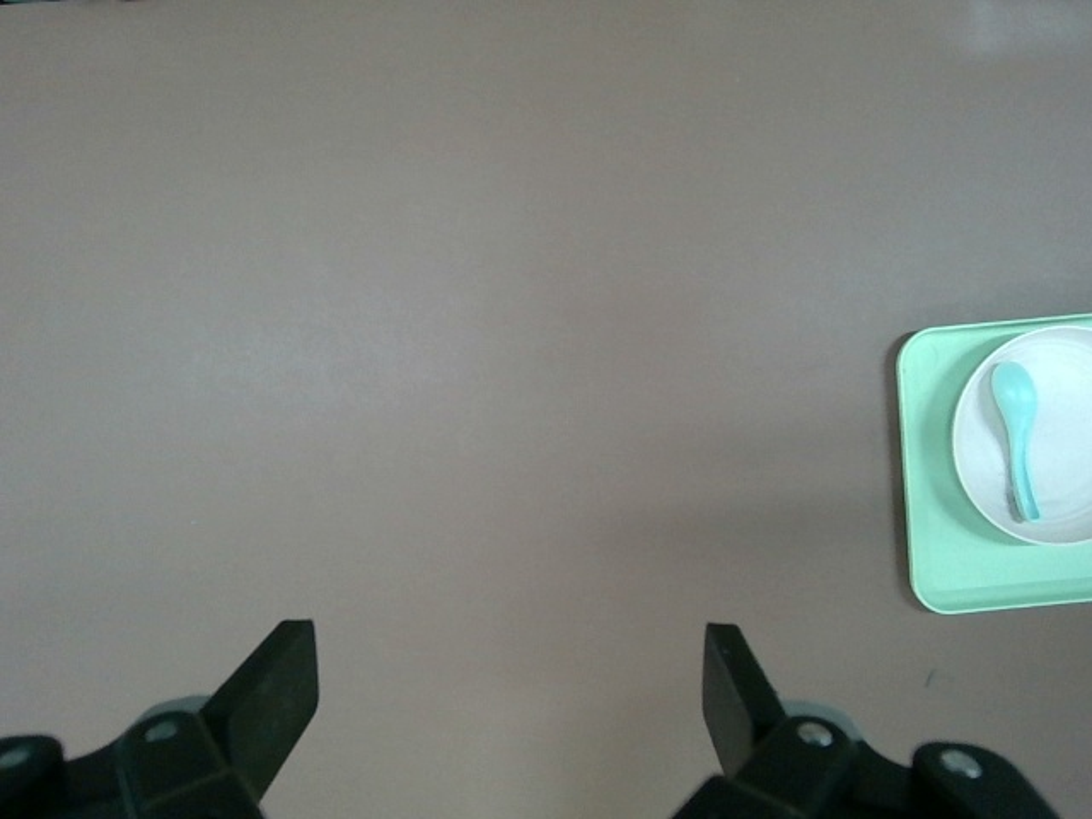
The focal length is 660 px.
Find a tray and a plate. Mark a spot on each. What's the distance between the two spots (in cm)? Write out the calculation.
Tray: at (968, 567), depth ~ 60.7 cm
Plate: at (1055, 354), depth ~ 58.8 cm
Offset in the image plane ~ 20.7 cm
Depth offset = 60.7 - 58.8 = 1.9 cm
Distance = sqrt(offset in the image plane**2 + depth offset**2) = sqrt(20.7**2 + 1.9**2) = 20.8 cm
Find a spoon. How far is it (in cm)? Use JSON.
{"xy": [1014, 388], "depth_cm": 58.2}
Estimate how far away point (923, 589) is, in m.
0.607
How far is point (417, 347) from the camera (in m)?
0.601
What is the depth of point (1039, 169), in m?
0.597
